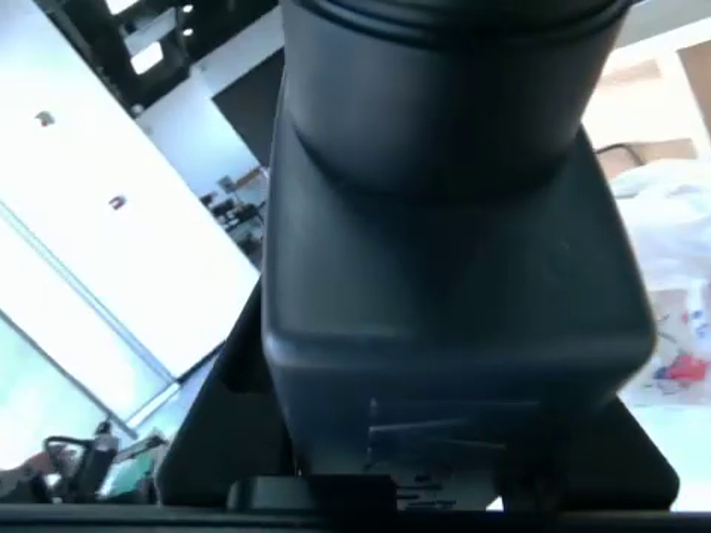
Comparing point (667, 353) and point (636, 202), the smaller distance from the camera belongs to point (667, 353).
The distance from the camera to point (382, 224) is six centimetres.
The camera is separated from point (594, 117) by seventy-two centimetres.
